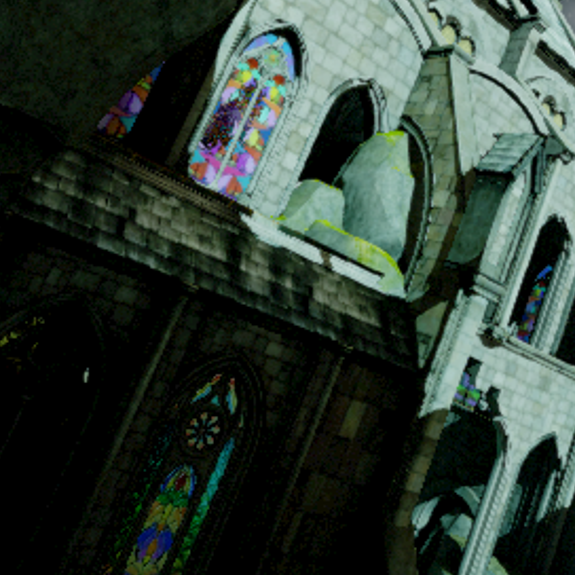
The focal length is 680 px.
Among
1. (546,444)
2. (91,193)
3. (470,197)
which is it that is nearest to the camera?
(91,193)

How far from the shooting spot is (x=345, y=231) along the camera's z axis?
1729 centimetres

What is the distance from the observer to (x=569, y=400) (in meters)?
24.0

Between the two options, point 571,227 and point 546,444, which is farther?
point 546,444

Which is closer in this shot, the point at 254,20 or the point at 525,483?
the point at 254,20

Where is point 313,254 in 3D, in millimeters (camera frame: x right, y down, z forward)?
(562, -757, 14308)

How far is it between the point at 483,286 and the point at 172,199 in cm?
668

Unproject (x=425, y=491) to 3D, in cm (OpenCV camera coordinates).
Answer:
(557, 778, 2895)

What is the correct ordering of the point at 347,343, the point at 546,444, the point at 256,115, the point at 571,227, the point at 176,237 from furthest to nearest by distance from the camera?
the point at 256,115 > the point at 546,444 > the point at 571,227 > the point at 347,343 > the point at 176,237

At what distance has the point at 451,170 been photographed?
15901mm

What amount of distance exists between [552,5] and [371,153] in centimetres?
2018

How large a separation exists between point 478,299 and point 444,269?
1.05 metres

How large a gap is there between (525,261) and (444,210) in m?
6.64

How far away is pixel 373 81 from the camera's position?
17.5 m

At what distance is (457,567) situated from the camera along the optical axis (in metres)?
23.3

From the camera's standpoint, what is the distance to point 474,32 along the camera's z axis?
2339cm

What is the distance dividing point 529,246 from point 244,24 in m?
11.6

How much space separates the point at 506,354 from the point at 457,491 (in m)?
7.96

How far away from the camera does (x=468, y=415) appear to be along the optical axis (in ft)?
93.2

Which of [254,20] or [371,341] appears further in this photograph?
[254,20]

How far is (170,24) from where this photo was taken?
831 cm

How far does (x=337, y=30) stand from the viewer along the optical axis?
16.6 m

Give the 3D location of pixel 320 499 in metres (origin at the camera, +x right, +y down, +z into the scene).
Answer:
(0.67, 3.96, 14.34)
